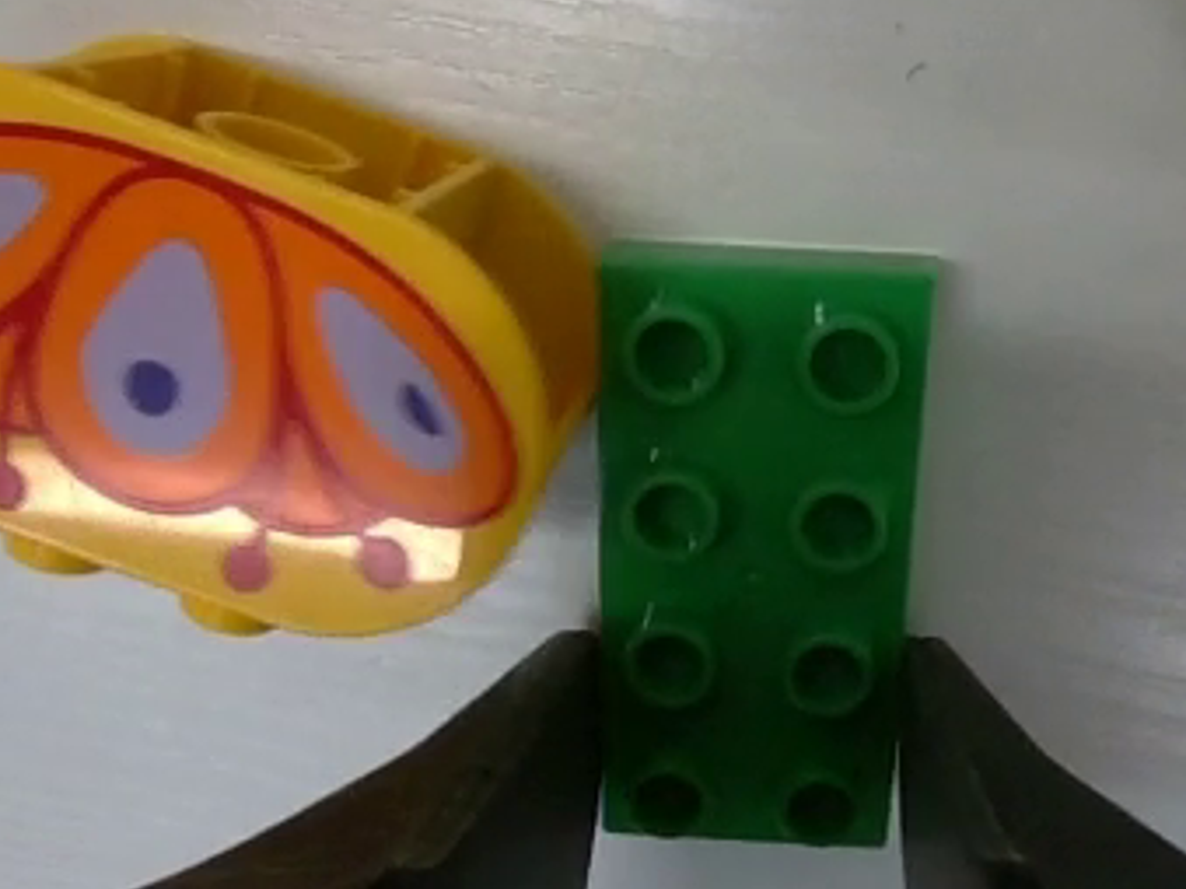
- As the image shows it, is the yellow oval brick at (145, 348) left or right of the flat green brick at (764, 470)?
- left
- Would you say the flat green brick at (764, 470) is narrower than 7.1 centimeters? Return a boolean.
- true
